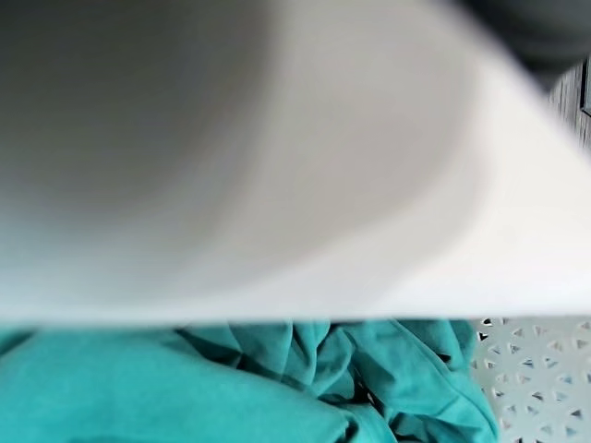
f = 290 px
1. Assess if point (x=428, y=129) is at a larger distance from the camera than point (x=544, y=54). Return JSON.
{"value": false}
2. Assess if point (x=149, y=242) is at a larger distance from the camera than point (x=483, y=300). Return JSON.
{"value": false}
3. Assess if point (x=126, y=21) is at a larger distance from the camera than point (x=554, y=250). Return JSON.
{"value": false}
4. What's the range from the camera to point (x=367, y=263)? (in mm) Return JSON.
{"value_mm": 55}
